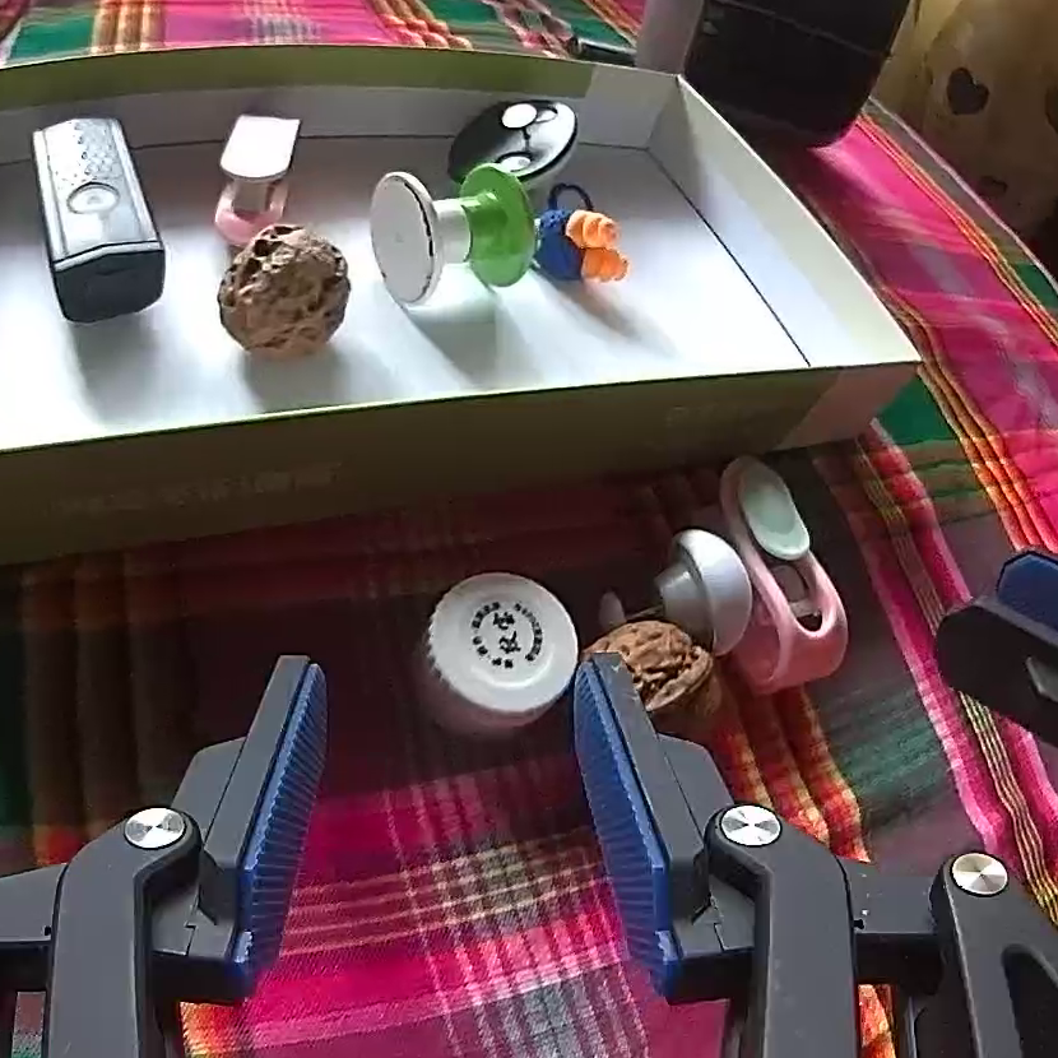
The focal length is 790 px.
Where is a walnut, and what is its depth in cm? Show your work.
Position in the image: (282, 297)
Edges: (264, 354), (306, 230)
Apparent size = √((306 - 264)² + (354 - 230)²) = 131 px
True size ≈ 2.9 cm
Depth = focal length · true size / apparent size = 790 · 2.9 / 131 = 17.5 cm
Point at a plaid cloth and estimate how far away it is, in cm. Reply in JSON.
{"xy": [437, 1028], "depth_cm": 10.6}
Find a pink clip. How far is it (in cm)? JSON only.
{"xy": [784, 654], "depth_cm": 14.3}
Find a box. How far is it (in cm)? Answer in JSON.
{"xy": [409, 407], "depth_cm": 13.3}
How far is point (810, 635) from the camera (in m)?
0.14
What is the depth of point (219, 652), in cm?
13.7
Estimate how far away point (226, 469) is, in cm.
13.2
